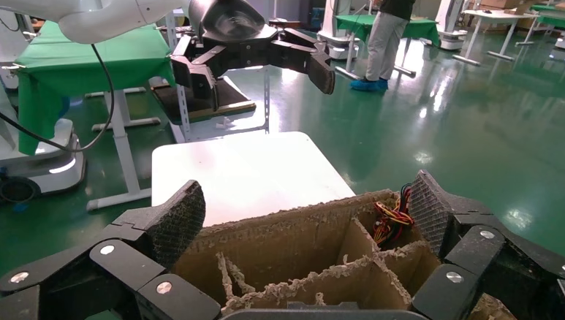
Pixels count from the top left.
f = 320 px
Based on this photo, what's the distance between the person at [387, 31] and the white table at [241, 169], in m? 2.93m
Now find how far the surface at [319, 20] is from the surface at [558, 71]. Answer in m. 3.90m
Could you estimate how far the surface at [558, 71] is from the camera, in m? 4.61m
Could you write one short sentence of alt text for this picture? A gripper's view over a worn, divided cardboard box in a green-floored workspace, with a robot arm above a white tabletop.
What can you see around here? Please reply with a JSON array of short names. ["robot arm with a black gripper", "black gripper fingers", "divided cardboard box", "bundle of coloured wires", "white tabletop", "tables with green covers", "person", "green floor"]
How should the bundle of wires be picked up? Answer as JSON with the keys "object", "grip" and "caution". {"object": "bundle of coloured wires", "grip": "close gently around the whole bundle and lift it straight up", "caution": "avoid tugging single wires or snagging them on the cardboard dividers"}
